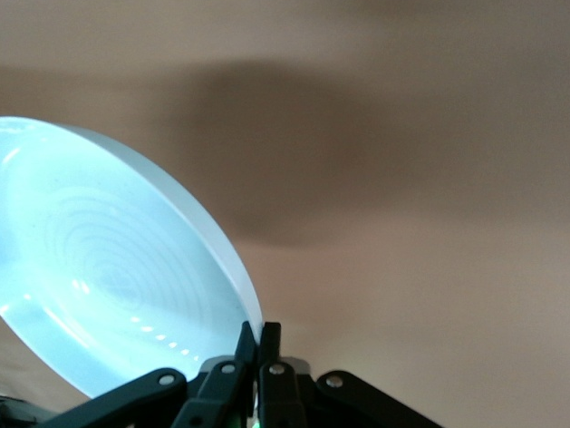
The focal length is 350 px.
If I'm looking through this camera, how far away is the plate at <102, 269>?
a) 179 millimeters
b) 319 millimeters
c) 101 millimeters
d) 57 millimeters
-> a
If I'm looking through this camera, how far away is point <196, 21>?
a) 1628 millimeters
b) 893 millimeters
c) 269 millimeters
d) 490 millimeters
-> c
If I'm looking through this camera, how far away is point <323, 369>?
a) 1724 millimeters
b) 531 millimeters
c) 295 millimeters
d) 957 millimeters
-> b
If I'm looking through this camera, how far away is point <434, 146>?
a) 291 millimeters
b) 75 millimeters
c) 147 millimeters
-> a
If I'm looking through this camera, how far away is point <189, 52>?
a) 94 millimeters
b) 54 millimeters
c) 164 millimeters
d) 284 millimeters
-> d
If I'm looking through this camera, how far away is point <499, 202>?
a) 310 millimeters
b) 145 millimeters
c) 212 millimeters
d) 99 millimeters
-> a
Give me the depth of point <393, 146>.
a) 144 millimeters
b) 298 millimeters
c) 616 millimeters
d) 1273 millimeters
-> b
